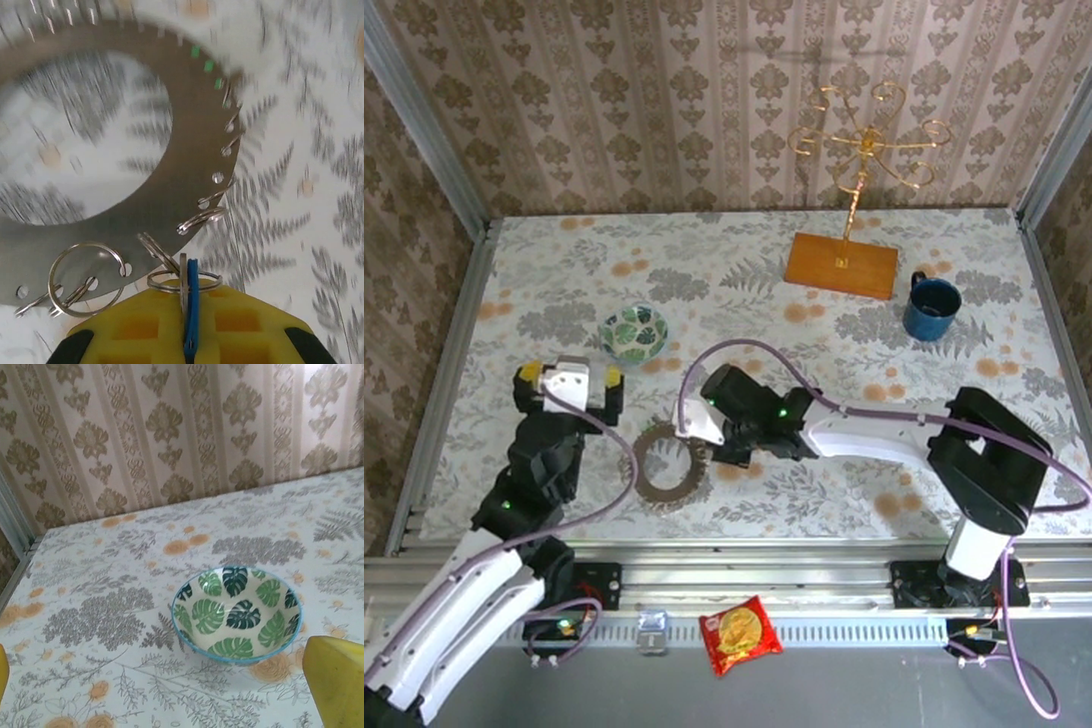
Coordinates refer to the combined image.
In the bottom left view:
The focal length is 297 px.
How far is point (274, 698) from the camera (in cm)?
26.4
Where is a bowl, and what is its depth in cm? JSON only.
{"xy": [237, 610], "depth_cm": 33.8}
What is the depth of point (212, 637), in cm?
32.0
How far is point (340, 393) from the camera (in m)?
0.509
